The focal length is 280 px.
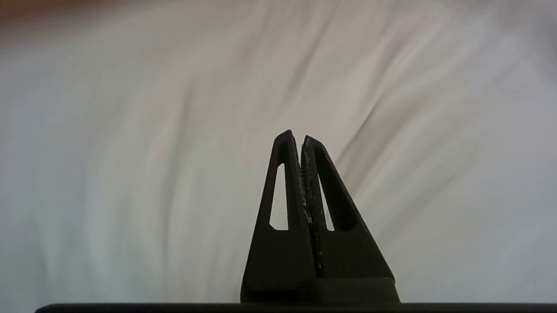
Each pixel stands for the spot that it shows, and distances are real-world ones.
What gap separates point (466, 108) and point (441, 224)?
0.176m

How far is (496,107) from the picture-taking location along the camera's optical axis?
32.6 centimetres

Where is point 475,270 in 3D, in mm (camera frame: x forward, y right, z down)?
(202, 141, 81)

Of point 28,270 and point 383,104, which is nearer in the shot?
point 28,270

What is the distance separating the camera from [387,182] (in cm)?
25.9

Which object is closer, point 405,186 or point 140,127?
point 405,186

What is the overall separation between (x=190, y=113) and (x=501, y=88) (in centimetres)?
38.9

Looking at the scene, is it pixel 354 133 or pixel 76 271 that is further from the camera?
pixel 354 133

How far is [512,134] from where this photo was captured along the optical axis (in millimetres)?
290

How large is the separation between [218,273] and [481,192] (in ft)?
0.756

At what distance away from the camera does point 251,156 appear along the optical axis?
29.9 cm

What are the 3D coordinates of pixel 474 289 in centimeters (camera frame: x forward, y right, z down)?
(19.6, 13.6, 9.2)

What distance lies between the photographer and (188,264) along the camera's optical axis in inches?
9.08

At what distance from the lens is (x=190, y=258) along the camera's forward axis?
233 millimetres

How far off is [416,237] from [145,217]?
0.762ft

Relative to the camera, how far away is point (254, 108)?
0.354 m

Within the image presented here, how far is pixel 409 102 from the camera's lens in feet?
1.125

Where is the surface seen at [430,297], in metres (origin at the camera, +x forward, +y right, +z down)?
(0.199, 0.107, 0.099)

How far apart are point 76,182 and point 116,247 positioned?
0.092 meters

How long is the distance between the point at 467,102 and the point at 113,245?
1.328 ft

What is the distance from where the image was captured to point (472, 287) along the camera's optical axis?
19.7cm
